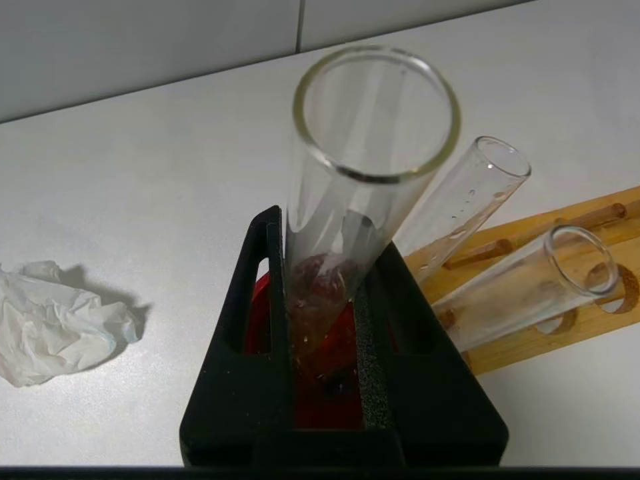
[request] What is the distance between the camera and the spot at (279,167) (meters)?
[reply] I'd say 0.287 m.
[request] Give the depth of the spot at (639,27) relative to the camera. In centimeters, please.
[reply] The camera is 34.3 cm from the spot at (639,27).
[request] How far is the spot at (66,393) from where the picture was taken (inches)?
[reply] Maybe 9.5 in.
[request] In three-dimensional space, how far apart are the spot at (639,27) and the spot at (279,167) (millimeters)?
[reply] Estimated: 291 mm.
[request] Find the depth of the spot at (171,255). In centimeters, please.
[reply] Somewhere near 26.6 cm.
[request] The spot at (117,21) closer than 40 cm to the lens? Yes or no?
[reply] yes
